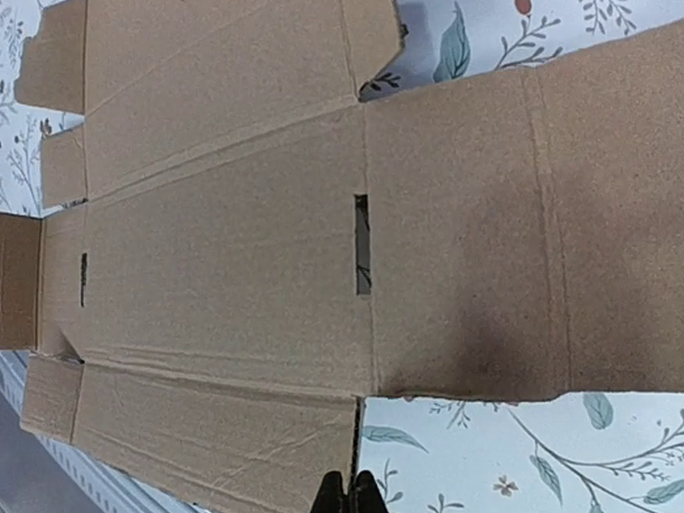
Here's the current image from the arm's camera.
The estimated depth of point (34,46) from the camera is 21.0 centimetres.
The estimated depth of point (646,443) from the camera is 14.0 centimetres.
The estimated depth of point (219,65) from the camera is 16.5 centimetres.
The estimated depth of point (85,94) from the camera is 21.7 centimetres.
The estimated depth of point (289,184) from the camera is 14.6 centimetres.
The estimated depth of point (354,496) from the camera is 8.2 centimetres.
